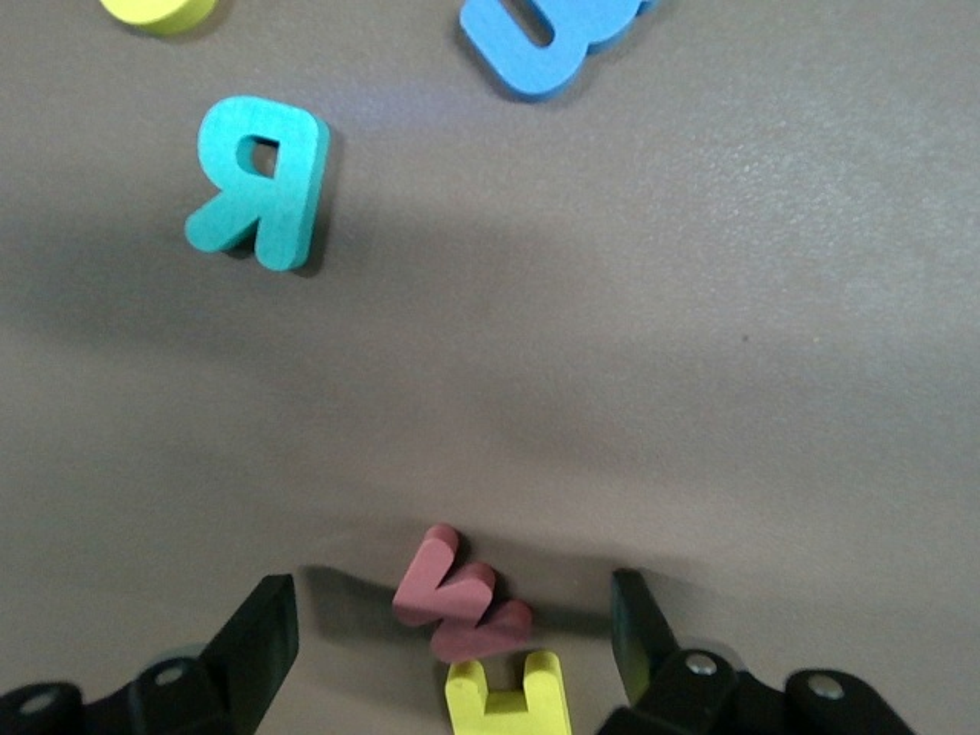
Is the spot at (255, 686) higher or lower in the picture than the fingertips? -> lower
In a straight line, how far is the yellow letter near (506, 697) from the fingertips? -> 1.2 in
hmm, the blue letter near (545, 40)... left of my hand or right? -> right
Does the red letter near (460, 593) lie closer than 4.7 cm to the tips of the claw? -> yes
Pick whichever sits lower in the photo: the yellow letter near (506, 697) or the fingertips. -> the yellow letter near (506, 697)
